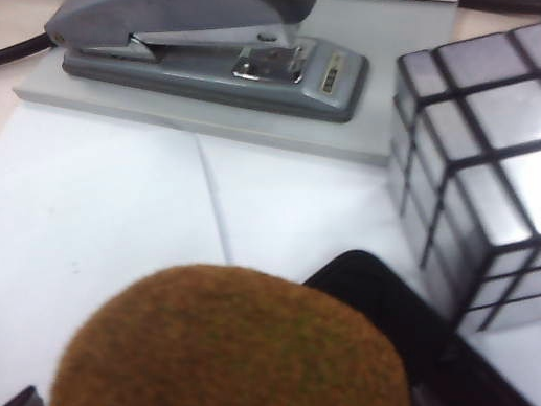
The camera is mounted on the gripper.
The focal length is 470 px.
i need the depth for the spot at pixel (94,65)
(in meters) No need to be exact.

About 0.21 m.

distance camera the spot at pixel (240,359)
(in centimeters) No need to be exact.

About 8 cm.

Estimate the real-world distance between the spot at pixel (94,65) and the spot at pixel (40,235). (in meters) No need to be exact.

About 0.08 m.

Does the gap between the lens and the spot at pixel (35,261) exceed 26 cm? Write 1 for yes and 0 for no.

0

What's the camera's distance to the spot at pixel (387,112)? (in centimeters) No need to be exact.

About 18 cm.

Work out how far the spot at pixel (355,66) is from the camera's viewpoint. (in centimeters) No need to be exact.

About 19 cm.

